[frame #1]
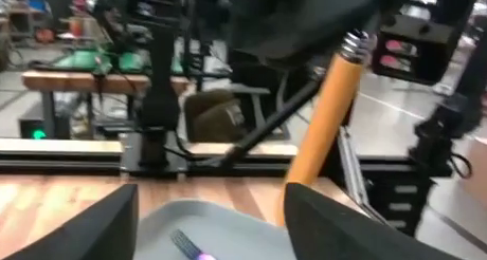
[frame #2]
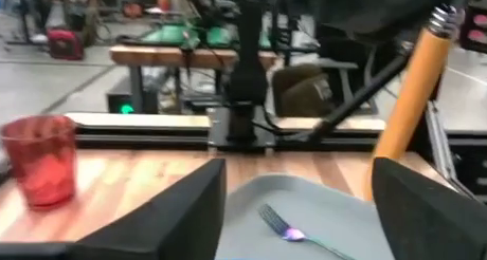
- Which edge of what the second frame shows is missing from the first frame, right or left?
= left
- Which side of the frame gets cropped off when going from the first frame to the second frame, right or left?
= right
